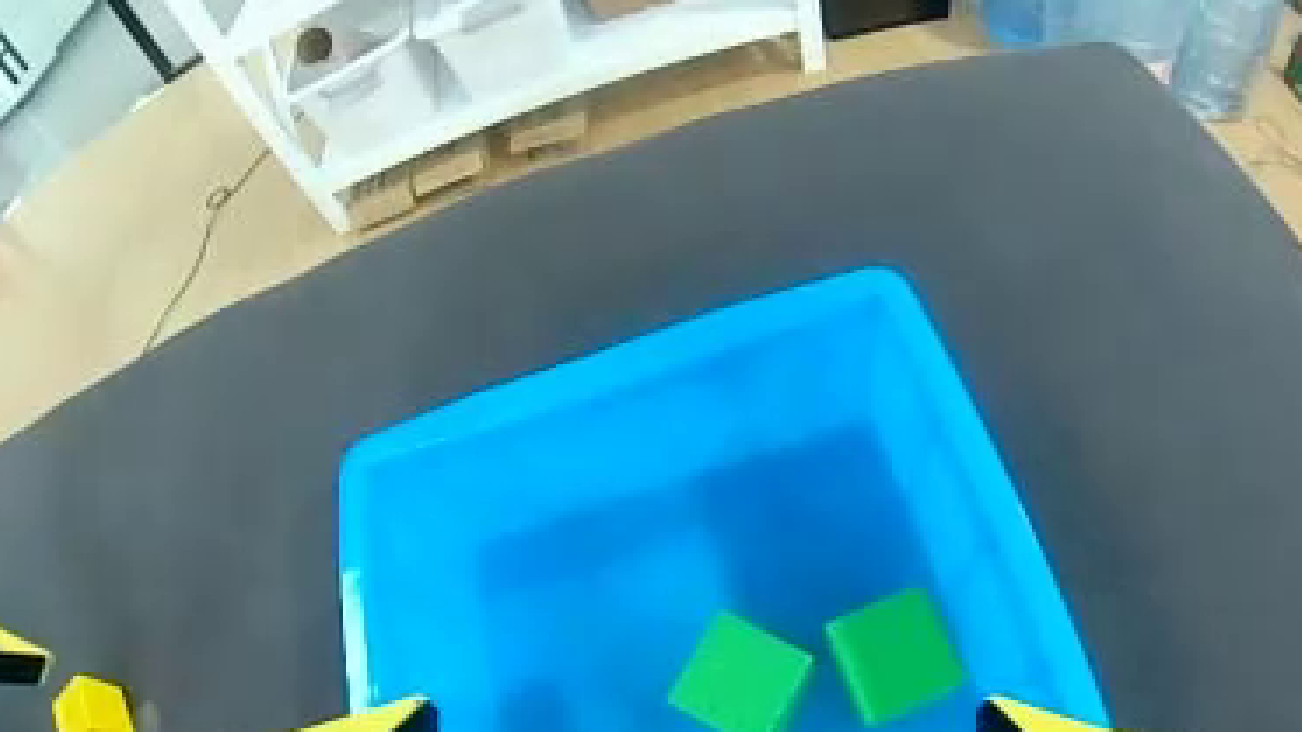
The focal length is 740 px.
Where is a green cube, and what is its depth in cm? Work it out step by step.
Position in the image: (747, 677)
Edge pixels: (694, 656), (796, 710)
Apparent size = √((796 − 694)² + (710 − 656)²) = 115 px
True size ≈ 3.1 cm
Depth = focal length × true size / apparent size = 740 × 3.1 / 115 = 19.9 cm
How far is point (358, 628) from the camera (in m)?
0.175
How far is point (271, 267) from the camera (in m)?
1.464
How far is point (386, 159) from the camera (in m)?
1.322
